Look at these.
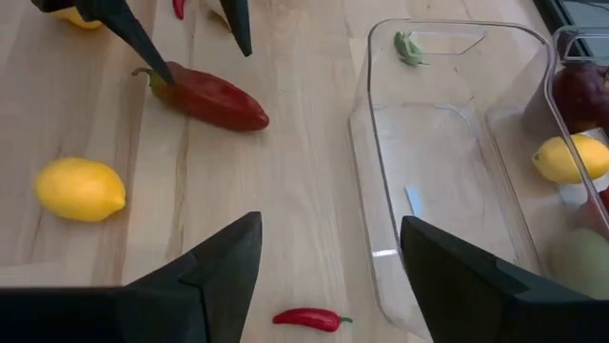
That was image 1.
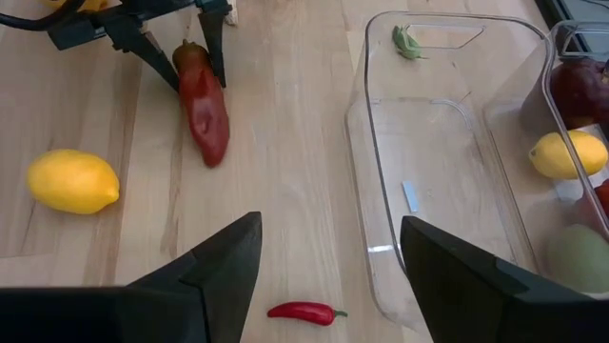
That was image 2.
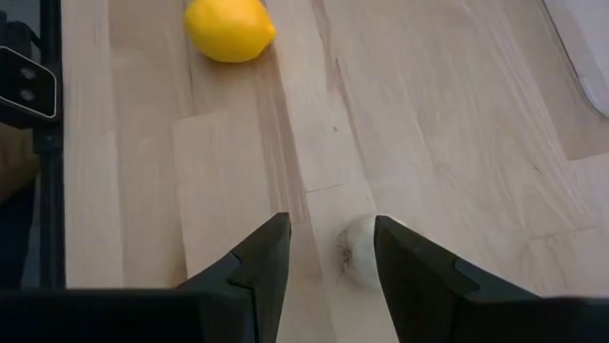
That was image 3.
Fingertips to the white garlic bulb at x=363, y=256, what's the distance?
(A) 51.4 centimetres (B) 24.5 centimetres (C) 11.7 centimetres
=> C
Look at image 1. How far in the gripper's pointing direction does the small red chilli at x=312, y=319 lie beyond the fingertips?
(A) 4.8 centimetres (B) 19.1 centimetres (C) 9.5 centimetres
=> C
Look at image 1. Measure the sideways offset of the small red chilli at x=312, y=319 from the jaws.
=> 0.6 centimetres left
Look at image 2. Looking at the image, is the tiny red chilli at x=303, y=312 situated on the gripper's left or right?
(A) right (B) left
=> B
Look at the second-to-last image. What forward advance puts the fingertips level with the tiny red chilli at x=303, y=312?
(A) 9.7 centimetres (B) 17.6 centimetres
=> A
